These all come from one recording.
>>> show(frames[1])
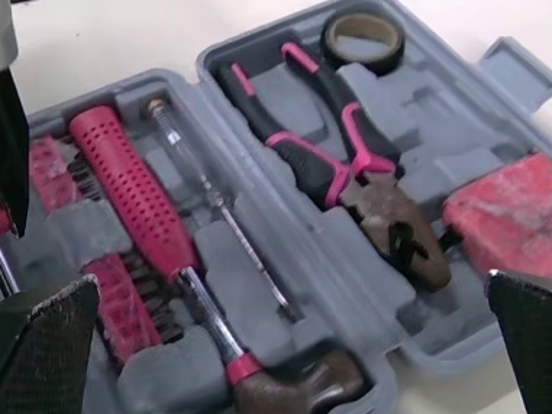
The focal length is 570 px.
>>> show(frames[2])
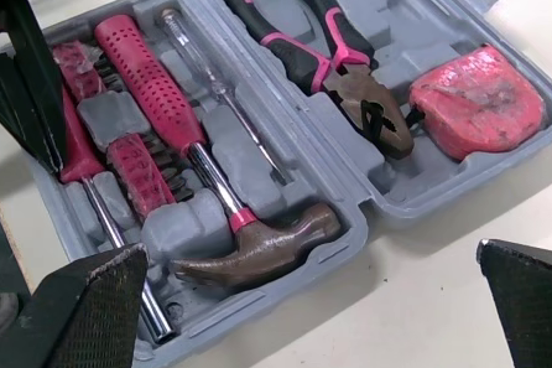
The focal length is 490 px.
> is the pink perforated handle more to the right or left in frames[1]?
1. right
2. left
2
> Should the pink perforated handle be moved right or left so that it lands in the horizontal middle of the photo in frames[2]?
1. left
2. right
2
